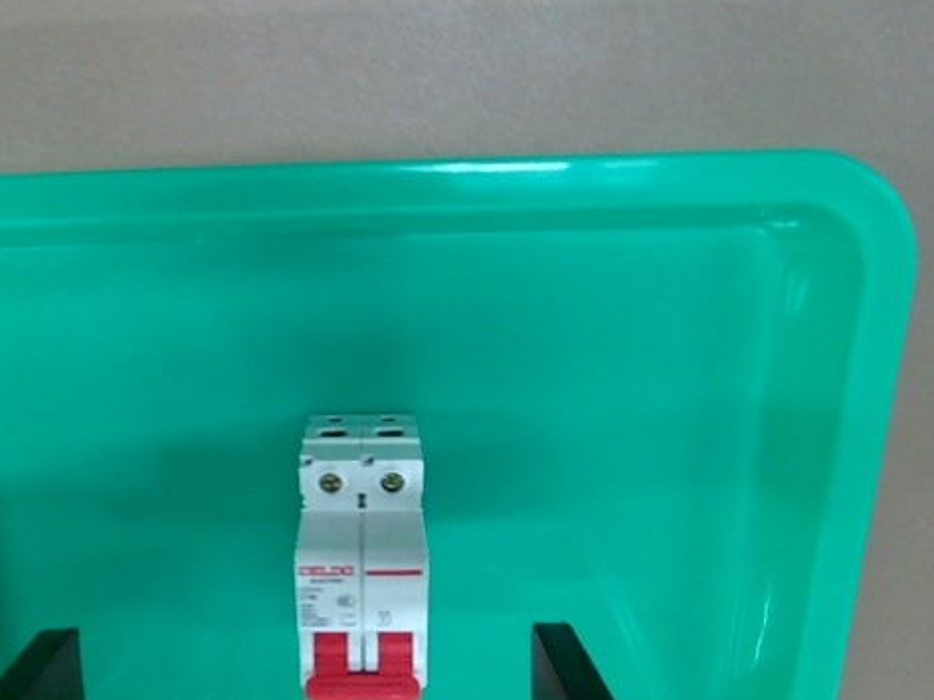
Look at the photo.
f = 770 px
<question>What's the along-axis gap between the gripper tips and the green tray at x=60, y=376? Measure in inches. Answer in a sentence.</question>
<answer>Measured along the approach axis, the fingertips are short of the green tray at x=60, y=376 by 3.9 in.</answer>
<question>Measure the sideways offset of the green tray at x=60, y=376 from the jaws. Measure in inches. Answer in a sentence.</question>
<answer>The TCP must translate sideways to align with the green tray at x=60, y=376, by 3.4 in left.</answer>
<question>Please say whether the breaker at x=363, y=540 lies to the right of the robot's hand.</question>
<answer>yes</answer>
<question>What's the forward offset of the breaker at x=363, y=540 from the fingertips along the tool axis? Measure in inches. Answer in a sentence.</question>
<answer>The forward distance from the fingertips along the gripper's pointing direction to the breaker at x=363, y=540 is 1.8 in.</answer>
